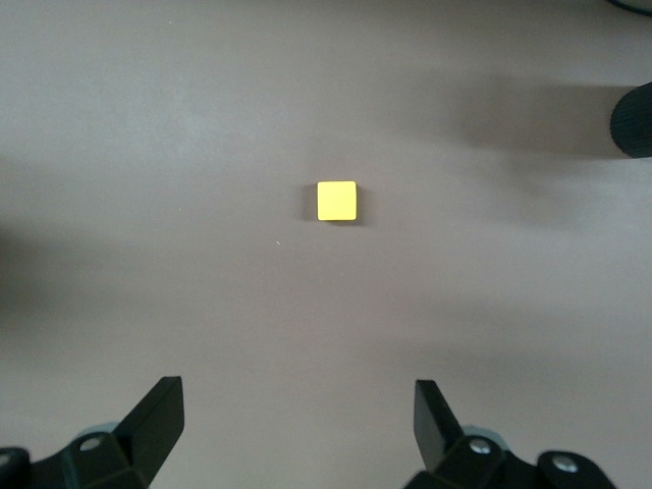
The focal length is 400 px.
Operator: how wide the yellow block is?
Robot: ~2.0 in
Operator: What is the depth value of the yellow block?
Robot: ~20.0 in
